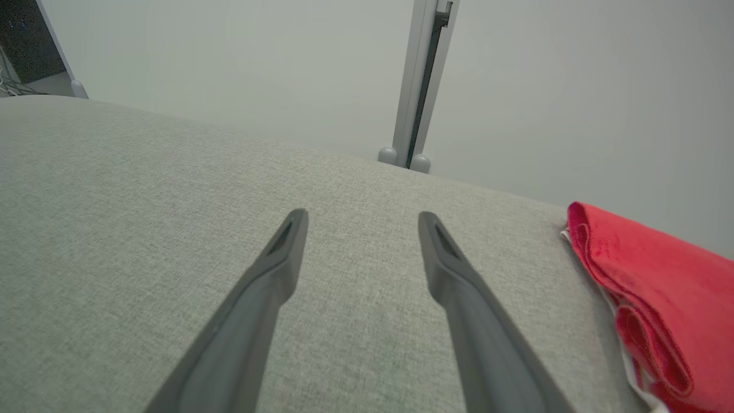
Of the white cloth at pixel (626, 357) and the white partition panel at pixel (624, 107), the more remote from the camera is the white partition panel.
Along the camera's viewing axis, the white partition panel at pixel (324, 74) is fifty-four centimetres out.
